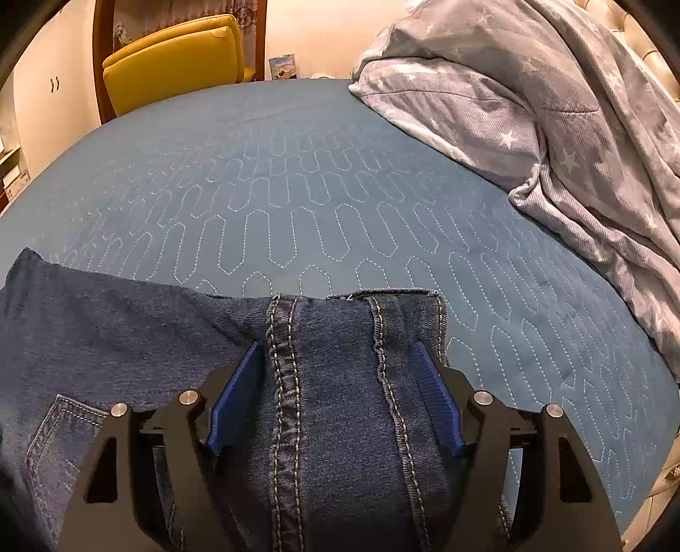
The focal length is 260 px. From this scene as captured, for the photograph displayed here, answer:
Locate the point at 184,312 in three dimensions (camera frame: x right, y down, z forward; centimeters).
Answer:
(-7.4, 1.4, 10.6)

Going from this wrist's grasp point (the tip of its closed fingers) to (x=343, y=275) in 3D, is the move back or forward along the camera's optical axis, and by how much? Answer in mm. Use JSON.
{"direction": "forward", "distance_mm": 37}

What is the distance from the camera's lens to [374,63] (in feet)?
1.63

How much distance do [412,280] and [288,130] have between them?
335 mm

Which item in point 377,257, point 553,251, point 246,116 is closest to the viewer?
point 377,257

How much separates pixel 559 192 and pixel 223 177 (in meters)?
0.39

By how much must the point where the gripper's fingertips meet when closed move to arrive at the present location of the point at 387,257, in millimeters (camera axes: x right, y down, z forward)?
(30, -55, 52)

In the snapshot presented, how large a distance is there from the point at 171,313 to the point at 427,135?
42.7 cm

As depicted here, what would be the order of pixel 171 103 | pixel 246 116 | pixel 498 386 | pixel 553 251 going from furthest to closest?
pixel 171 103 → pixel 246 116 → pixel 553 251 → pixel 498 386

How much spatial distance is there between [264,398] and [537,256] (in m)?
0.26

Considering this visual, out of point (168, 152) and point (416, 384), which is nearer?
point (416, 384)

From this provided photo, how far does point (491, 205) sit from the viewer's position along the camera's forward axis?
0.843 ft

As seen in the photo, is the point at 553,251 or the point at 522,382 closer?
the point at 522,382

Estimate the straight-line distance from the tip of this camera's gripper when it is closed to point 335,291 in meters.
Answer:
0.04

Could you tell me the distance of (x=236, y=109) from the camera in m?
0.49

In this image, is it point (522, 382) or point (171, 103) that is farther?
point (171, 103)

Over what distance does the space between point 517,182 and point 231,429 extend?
1.217ft

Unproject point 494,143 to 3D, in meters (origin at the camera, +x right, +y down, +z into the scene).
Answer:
(0.199, -0.183, 0.265)

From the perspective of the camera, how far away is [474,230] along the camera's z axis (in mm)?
217

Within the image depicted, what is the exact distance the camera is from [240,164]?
268mm

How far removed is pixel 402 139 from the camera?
0.37m

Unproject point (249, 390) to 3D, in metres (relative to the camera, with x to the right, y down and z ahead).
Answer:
(-0.034, 0.039, 0.085)

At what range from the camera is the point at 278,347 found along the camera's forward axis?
0.10m

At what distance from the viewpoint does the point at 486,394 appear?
0.228 ft

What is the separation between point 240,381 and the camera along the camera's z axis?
0.264 ft

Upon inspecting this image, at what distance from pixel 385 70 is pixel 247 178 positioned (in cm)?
46.3

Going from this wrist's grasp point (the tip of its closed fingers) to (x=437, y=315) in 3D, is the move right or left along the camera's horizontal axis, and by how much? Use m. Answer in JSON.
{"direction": "right", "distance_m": 0.041}
